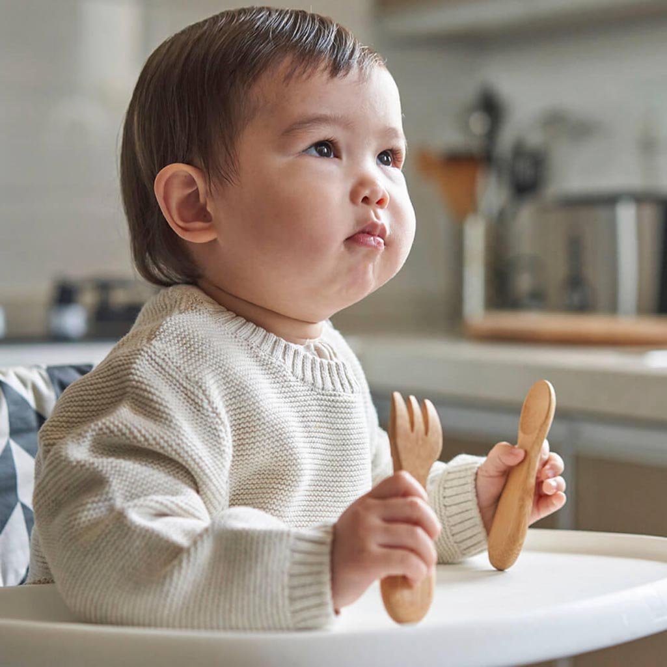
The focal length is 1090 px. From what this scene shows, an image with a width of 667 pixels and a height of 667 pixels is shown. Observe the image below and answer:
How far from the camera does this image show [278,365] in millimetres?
759

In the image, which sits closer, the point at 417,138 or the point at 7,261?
the point at 7,261

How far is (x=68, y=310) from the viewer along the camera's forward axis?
1.97 metres

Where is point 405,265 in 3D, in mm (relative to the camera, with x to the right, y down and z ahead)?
(183, -173, 2768)

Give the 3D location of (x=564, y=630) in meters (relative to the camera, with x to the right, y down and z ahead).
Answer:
(0.12, 0.16, 0.58)

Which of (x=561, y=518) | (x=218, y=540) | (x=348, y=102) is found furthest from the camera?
(x=561, y=518)

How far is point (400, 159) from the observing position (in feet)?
2.65

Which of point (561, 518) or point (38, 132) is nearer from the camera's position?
point (561, 518)

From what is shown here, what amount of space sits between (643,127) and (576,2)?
0.41m

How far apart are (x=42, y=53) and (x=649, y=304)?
52.3 inches

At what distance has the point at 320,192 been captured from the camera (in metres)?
0.73

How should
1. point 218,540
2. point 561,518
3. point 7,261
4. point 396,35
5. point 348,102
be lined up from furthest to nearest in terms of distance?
1. point 396,35
2. point 7,261
3. point 561,518
4. point 348,102
5. point 218,540

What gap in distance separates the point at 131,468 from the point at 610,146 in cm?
217

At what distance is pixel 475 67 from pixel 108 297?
1.28 m

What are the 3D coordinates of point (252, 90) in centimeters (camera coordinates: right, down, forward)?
(-6, -17, 76)

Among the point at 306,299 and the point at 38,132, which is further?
the point at 38,132

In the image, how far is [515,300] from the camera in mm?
2521

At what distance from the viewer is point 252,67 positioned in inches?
30.0

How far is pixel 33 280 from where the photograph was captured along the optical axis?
2.18 metres

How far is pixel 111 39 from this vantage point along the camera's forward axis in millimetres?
2271

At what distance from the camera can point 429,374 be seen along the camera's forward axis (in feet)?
6.12

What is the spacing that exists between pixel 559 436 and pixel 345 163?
1046 millimetres

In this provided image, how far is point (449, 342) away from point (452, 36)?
3.33 feet
